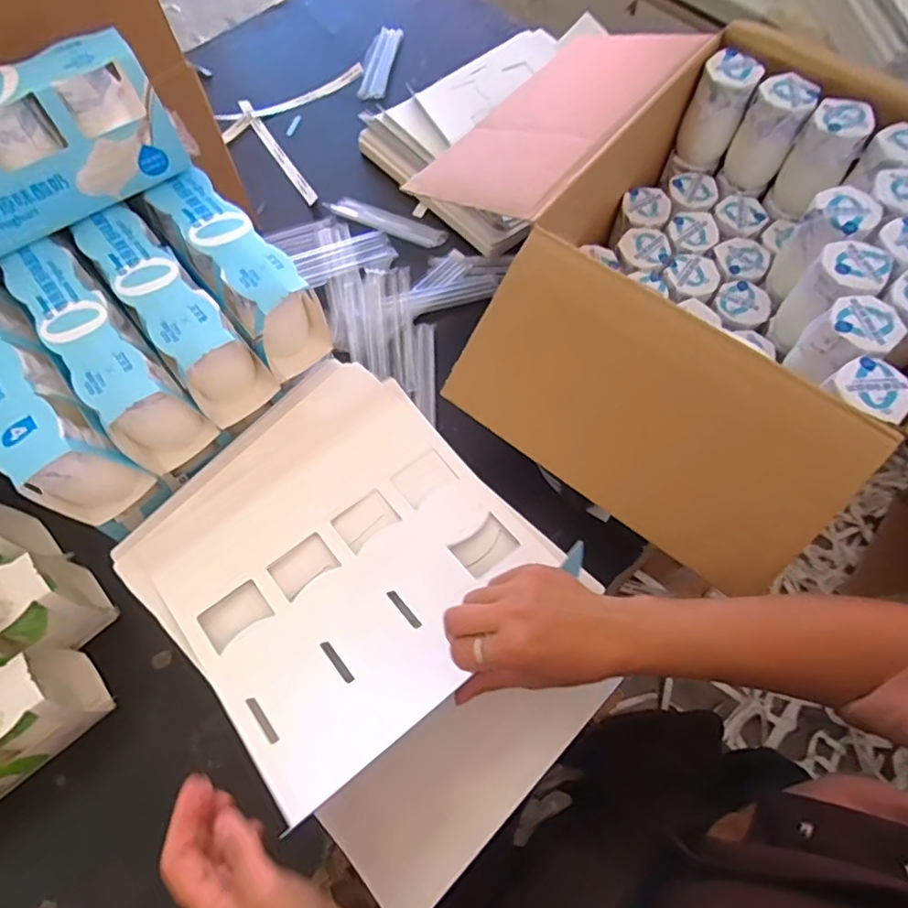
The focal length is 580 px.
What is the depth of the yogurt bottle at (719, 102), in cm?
60.9
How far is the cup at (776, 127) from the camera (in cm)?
59.3
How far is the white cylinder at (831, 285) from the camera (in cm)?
51.2
